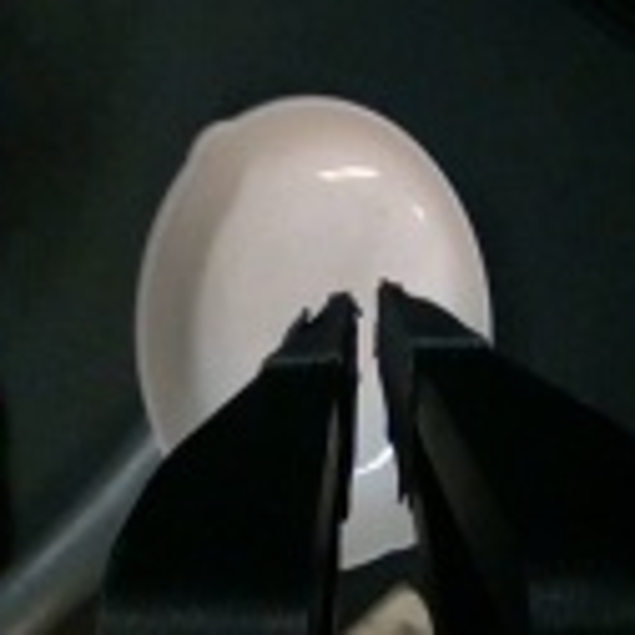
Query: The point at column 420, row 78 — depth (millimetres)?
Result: 277
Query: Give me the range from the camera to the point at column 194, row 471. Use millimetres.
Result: 88
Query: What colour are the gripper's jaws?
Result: Black
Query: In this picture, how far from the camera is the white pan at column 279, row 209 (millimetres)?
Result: 274
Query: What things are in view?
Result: Gripper jaws, a shallow pan-like dish, a grey bar or handle
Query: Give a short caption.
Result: Robot gripper above a shallow dish
